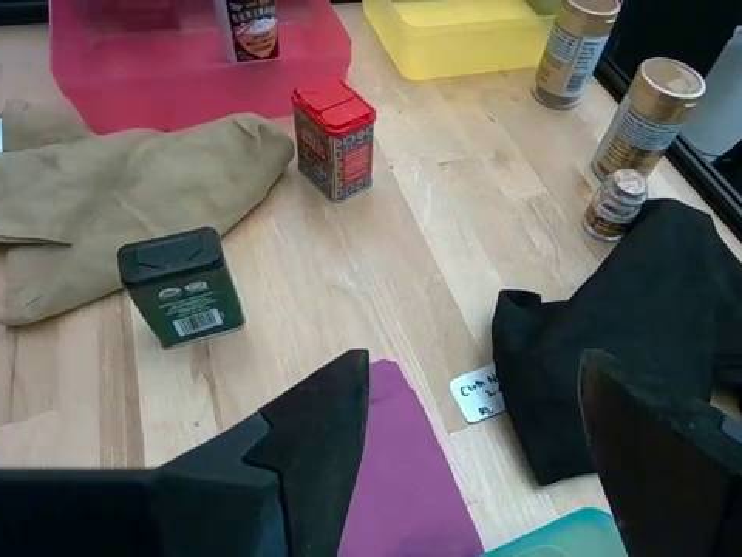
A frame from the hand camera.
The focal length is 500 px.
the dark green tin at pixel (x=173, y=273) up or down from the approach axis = down
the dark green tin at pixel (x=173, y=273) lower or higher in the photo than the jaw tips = higher
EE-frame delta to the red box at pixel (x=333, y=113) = left: 3.3 in, up: 1.6 in, forward: 12.5 in
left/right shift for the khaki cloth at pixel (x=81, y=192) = left: 11.1 in
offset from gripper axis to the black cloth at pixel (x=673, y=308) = right: 7.0 in, down: 3.9 in
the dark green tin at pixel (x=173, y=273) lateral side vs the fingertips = left
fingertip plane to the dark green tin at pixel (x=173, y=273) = 7.2 in
